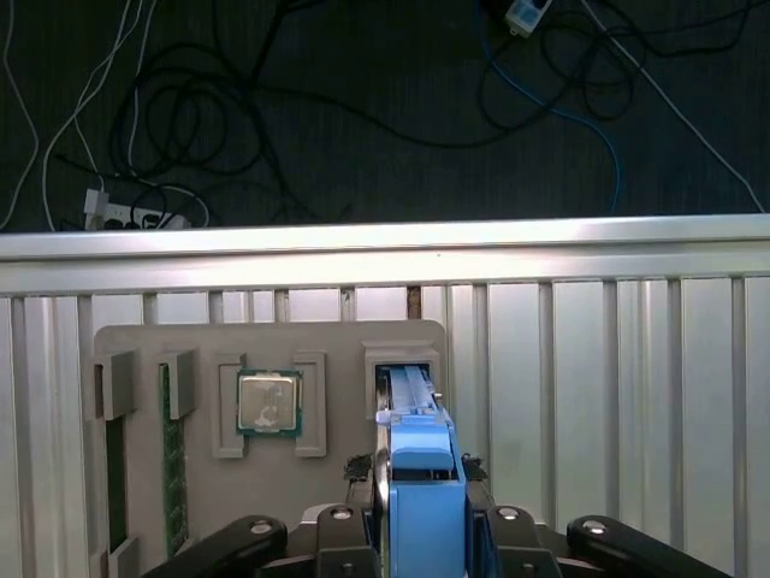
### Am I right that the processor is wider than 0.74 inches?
yes

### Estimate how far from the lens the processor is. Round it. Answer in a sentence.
It's about 10 inches away.

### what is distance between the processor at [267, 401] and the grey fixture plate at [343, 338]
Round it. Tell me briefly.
Roughly 2 inches.

